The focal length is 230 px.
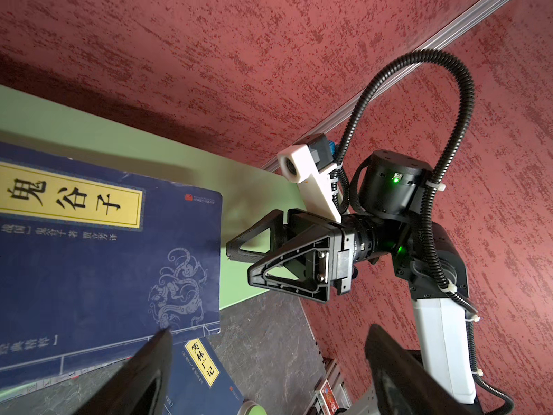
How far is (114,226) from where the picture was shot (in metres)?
0.18

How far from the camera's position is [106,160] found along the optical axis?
211 millimetres

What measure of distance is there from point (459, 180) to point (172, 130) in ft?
2.58

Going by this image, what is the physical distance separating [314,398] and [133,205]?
76.9cm

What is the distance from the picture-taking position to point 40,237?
14.2 cm

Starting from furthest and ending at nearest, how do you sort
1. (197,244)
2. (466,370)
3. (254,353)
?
(254,353), (466,370), (197,244)

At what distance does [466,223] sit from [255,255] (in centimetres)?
67.8

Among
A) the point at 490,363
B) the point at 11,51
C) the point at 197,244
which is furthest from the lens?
the point at 490,363

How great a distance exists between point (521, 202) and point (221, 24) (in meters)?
0.79

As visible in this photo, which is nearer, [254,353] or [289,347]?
[254,353]

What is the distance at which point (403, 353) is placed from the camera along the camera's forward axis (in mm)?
79

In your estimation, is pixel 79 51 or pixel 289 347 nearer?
pixel 79 51

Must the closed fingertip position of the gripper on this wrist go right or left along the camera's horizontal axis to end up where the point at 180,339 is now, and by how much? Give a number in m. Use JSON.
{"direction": "left", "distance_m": 0.076}

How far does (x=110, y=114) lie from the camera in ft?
1.50

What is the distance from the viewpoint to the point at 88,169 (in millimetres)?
173

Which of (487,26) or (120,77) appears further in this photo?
(487,26)

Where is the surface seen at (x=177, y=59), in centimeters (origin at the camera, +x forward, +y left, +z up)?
(40.7, 17.6, 24.6)

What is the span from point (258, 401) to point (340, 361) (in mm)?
421

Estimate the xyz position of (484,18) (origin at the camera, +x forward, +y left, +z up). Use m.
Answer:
(0.635, -0.555, 0.474)

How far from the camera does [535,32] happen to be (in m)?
0.59

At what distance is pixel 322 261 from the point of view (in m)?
0.22

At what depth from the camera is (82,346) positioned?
0.14m

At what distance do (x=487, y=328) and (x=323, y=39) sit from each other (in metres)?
0.81

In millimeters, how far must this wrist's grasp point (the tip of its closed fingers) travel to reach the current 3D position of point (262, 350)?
608

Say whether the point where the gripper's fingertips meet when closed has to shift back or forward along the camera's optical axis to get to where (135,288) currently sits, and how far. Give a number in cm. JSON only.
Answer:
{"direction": "forward", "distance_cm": 8.1}

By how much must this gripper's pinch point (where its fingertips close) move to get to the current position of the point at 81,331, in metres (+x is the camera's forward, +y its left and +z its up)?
(0.050, 0.122, -0.024)

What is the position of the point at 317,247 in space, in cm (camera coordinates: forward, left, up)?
(21.2, -3.6, -3.4)
